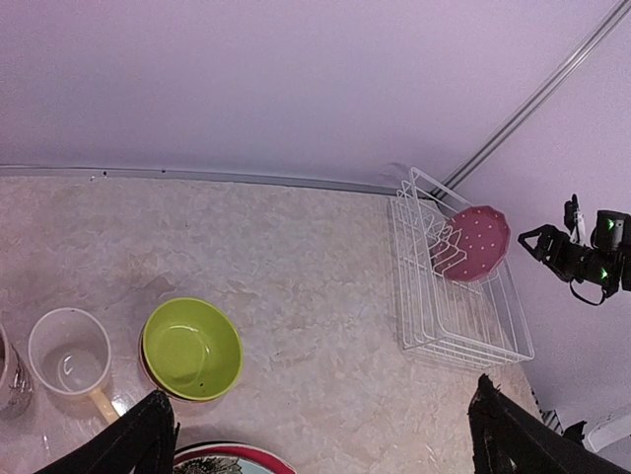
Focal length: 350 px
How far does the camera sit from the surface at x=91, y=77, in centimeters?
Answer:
About 36.0 cm from the camera.
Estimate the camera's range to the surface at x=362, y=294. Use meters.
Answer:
It's roughly 0.611 m from the lens.
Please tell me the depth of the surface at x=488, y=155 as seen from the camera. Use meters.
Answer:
Roughly 0.901 m from the viewpoint.
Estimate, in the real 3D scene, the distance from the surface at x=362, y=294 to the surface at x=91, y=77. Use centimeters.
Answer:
55.2 cm or so.
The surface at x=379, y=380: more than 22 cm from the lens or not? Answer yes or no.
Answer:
yes
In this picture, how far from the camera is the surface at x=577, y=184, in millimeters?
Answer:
It's 697 mm away.
